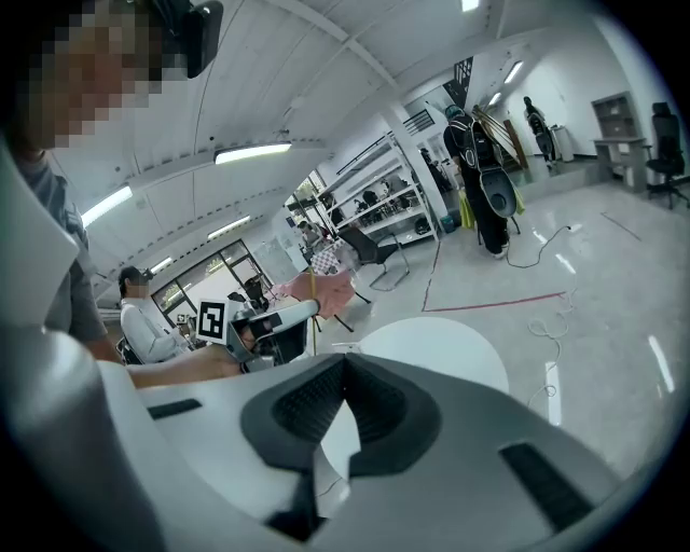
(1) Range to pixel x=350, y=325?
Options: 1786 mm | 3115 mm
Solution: 1786 mm
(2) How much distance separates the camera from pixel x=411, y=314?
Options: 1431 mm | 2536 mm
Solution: 1431 mm
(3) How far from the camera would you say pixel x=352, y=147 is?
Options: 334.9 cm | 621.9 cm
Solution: 621.9 cm
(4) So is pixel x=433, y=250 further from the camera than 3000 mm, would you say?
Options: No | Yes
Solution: No
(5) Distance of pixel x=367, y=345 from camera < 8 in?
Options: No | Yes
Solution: No
